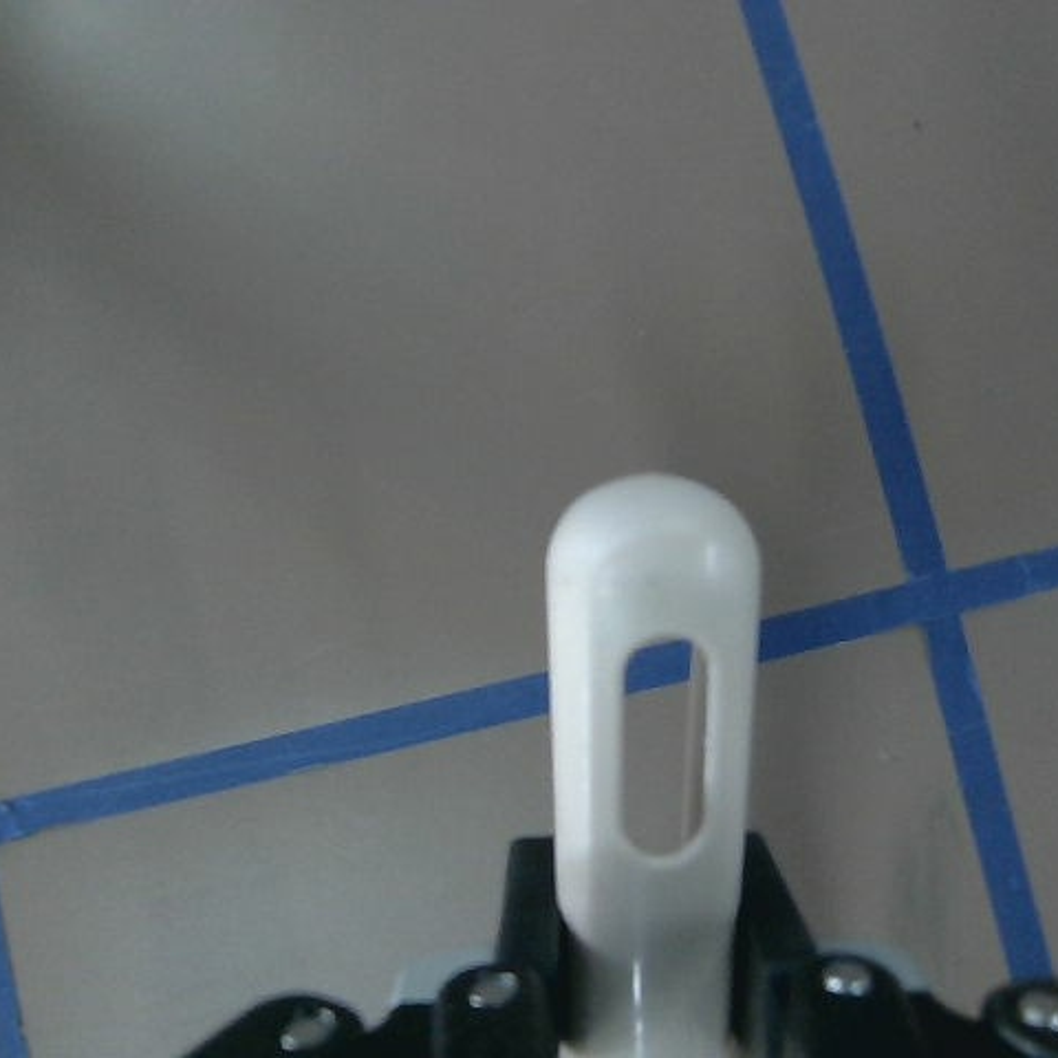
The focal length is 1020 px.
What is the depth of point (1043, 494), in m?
0.243
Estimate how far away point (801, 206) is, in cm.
25.0
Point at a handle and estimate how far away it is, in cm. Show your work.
Position in the image: (653, 556)
Edges: (554, 765), (748, 765)
Apparent span = 748 - 554 = 194 px
Physical span ≈ 2.5 cm
Depth = focal length · physical span / apparent span = 1020 · 2.5 / 194 = 13.1 cm
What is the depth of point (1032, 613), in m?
0.241
